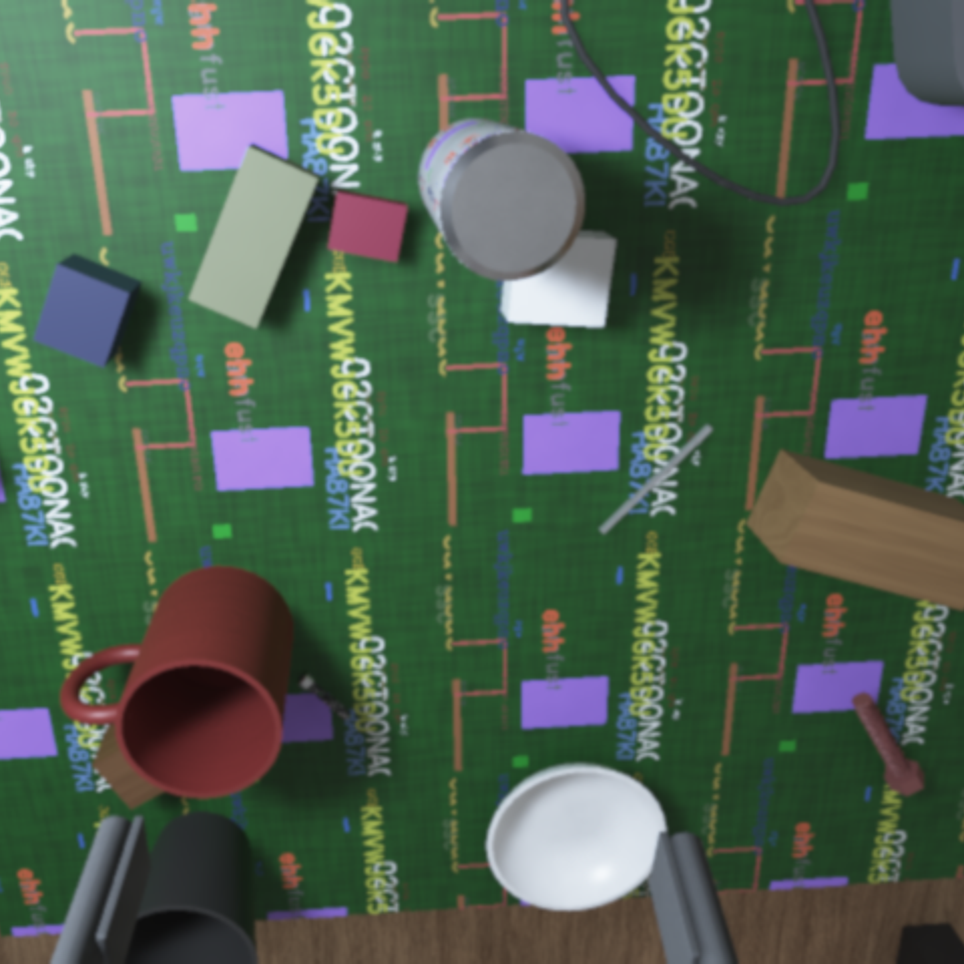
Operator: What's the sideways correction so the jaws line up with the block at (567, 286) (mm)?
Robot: 73mm to the right
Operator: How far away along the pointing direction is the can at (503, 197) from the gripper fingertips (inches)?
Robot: 10.1in
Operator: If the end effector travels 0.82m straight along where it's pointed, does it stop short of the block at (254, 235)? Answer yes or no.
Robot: No
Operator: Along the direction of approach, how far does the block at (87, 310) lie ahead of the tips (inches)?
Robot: 13.4in
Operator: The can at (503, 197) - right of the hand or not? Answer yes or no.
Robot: Yes
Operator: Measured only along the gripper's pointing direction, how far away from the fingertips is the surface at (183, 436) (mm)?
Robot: 364mm
